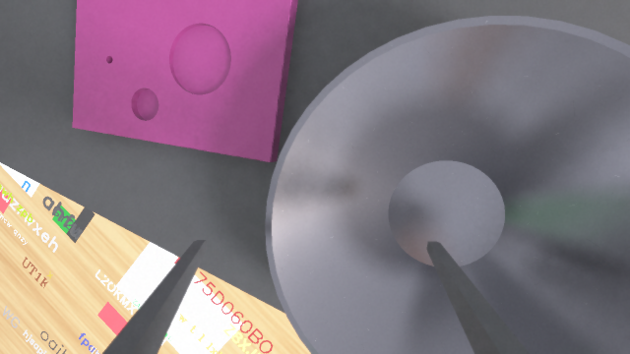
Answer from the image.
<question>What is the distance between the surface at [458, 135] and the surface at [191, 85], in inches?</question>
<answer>6.0</answer>
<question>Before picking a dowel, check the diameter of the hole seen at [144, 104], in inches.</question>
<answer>0.8</answer>
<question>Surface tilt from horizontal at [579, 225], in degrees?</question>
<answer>44</answer>
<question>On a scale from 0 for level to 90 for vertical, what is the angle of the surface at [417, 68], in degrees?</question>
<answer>45</answer>
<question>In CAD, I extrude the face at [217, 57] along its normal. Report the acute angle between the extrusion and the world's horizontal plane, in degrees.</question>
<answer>90</answer>
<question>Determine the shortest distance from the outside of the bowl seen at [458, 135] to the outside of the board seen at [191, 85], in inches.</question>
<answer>1.6</answer>
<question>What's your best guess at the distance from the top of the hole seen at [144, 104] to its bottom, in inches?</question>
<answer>0.2</answer>
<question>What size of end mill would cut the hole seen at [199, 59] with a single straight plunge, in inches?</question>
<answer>1.6</answer>
